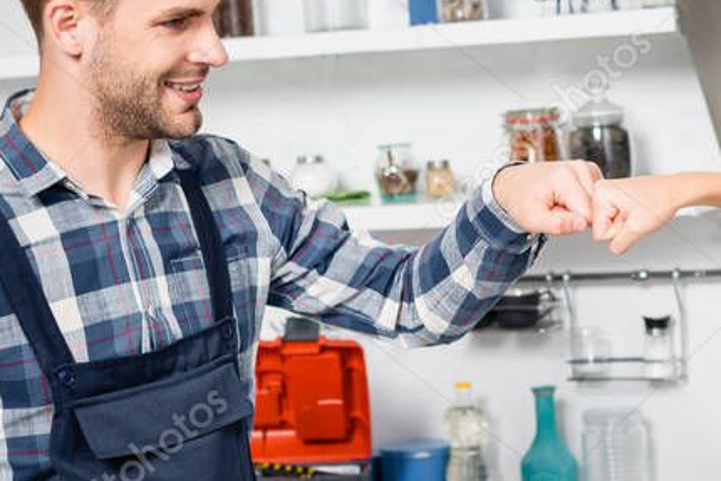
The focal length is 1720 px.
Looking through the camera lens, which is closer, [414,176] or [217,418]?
[217,418]

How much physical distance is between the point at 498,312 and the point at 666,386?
33cm

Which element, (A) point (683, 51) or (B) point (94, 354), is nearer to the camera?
(B) point (94, 354)

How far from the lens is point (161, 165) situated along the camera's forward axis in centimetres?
189

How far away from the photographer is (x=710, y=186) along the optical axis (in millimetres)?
1716

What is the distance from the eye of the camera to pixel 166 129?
180 cm

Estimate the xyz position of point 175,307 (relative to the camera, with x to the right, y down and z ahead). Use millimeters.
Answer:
(-200, 72, 1869)

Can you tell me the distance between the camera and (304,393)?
9.92 feet

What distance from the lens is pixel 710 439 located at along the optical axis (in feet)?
10.0

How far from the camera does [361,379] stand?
9.89 ft

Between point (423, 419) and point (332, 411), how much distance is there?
30cm

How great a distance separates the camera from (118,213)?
184 cm

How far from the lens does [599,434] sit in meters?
3.02

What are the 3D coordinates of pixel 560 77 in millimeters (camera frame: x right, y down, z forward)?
(363, -295, 3090)

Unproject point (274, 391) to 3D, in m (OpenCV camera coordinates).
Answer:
(-0.15, 0.27, 3.07)

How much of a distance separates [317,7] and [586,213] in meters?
1.47

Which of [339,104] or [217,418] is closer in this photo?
[217,418]

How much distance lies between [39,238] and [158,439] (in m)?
0.24

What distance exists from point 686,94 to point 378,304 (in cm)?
117

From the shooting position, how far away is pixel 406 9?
10.6 feet

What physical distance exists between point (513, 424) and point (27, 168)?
160 centimetres
